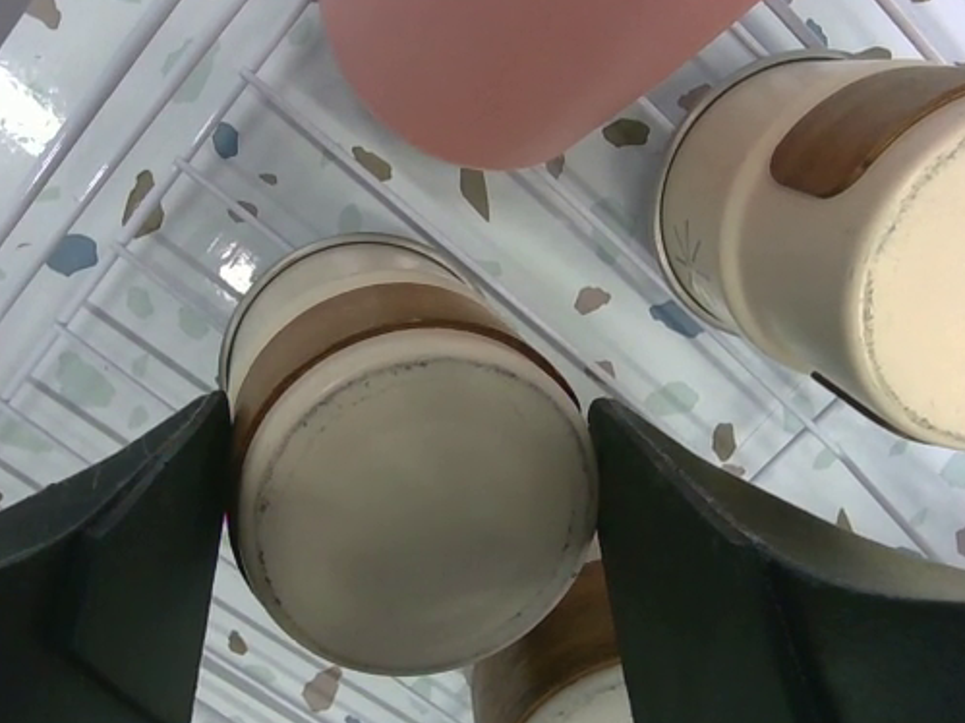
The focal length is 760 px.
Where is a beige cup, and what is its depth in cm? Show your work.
Location: (410, 517)
Endpoints: (236, 465), (587, 441)
Size in pixels = √((587 − 236)² + (465 − 441)²) = 352 px
Real size ≈ 5.6 cm
Depth = focal length × real size / size in pixels = 760 × 5.6 / 352 = 12.1 cm
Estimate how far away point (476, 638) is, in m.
0.128
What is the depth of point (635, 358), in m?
0.244
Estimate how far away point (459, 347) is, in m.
0.115
